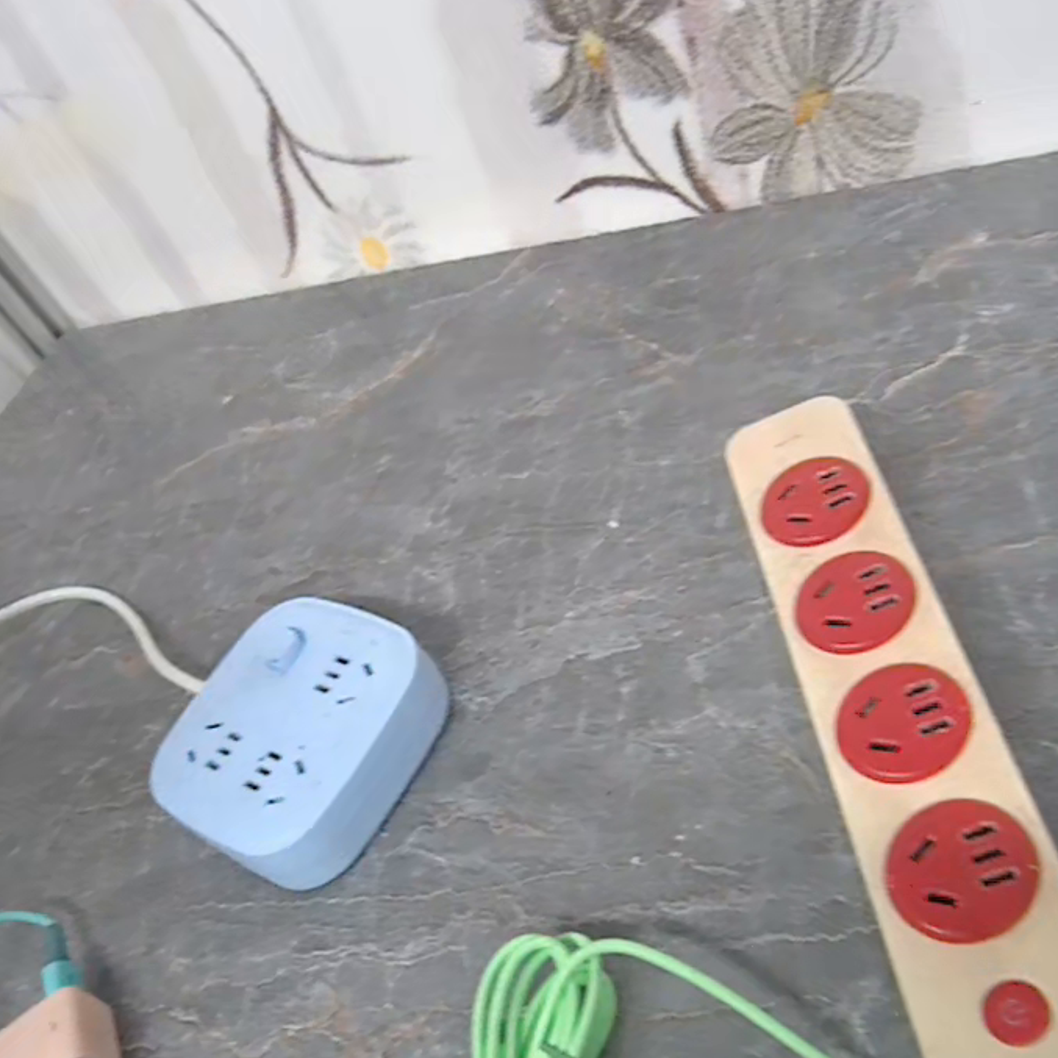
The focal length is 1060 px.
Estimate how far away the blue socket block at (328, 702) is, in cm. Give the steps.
Real size ≈ 10.0 cm
Edge pixels: (222, 851), (387, 621)
Apparent size = √((387 - 222)² + (851 - 621)²) = 283 px
Distance = focal length · real size / apparent size = 1060 · 10.0 / 283 = 37.5 cm
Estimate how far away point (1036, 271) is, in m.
0.424
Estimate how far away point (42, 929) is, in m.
0.437
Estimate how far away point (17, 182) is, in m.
0.722
